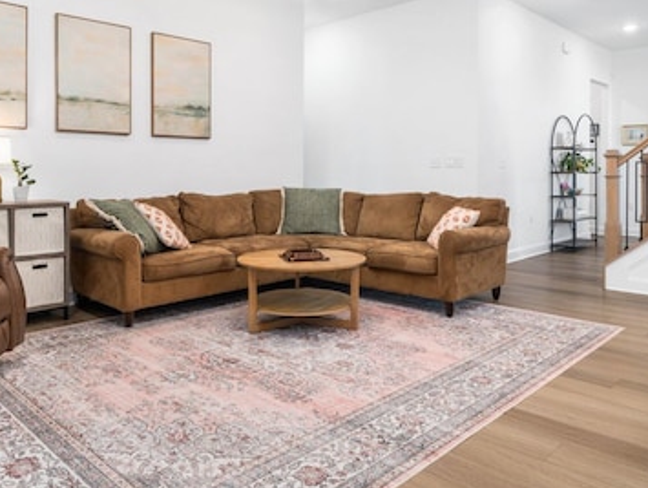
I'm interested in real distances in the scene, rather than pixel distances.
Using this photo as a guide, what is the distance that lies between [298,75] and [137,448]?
182 inches

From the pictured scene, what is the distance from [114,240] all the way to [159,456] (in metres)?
1.98

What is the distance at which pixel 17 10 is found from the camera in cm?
385

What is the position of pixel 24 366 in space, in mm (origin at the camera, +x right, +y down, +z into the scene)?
(-1607, 639, 3076)

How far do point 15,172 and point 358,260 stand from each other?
8.45 feet

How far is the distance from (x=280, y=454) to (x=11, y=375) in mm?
1645

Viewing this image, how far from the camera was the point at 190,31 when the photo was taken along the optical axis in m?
4.96

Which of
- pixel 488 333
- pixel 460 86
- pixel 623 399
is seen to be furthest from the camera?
pixel 460 86

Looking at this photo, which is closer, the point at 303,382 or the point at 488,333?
the point at 303,382

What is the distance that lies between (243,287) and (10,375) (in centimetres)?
193

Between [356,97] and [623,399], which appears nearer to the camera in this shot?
[623,399]

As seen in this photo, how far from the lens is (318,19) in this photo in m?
6.92

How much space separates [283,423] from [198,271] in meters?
1.92

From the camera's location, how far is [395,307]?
434 centimetres

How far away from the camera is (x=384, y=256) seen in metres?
4.28

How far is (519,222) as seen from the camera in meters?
6.58

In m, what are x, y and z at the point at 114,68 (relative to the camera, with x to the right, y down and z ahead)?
(-1.74, -1.46, 4.45)

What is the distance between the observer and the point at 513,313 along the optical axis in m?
4.20

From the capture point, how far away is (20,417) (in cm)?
247

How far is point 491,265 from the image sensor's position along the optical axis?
4.41 m

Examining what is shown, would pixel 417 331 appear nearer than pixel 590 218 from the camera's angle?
Yes

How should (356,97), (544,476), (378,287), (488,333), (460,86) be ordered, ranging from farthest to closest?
(356,97), (460,86), (378,287), (488,333), (544,476)

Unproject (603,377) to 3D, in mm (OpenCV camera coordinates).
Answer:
(1426, 663, 2961)
